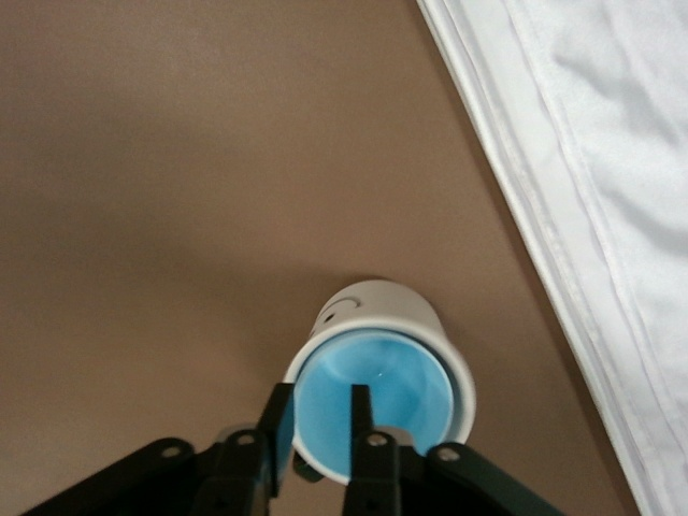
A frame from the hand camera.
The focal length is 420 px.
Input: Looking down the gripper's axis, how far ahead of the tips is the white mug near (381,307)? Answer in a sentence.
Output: Depth-wise, along the approach, the white mug near (381,307) lies in front of the fingers by 31mm.
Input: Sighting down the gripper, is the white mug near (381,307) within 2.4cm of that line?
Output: nope
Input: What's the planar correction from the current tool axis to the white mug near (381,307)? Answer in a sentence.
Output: The in-plane displacement from the gripper axis to the white mug near (381,307) amounts to 26mm to the right and 39mm up.
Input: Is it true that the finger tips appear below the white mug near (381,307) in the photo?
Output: Yep.
